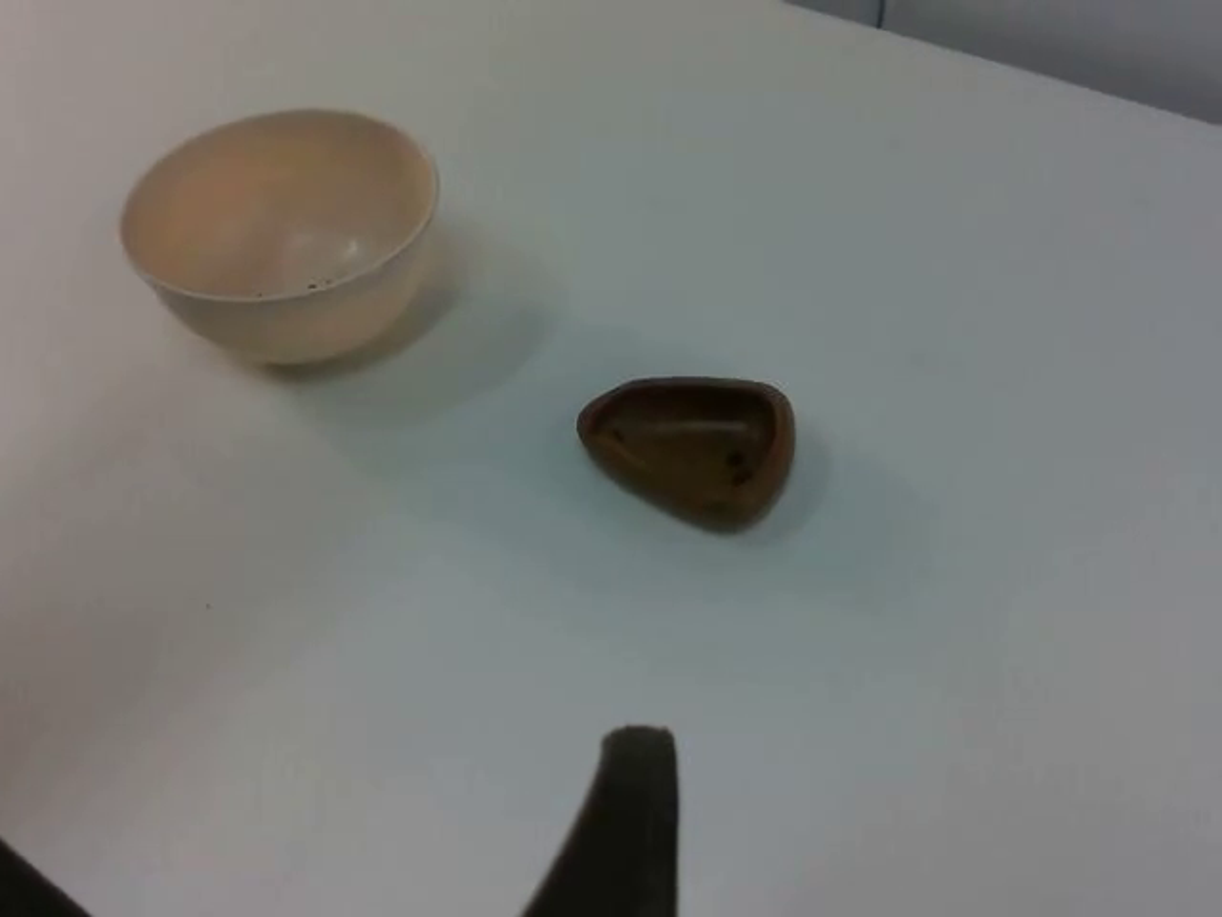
Regardless of apparent size in the photo, which is smaller, the cup at (694, 447) or the bowl at (283, 232)?
the cup
In the image, should the cup at (694, 447) move up or down to reach the bowl at (283, 232)?
up
Relative to the bowl at (283, 232), which way is the cup at (694, 447) in the photo: right or left?
right
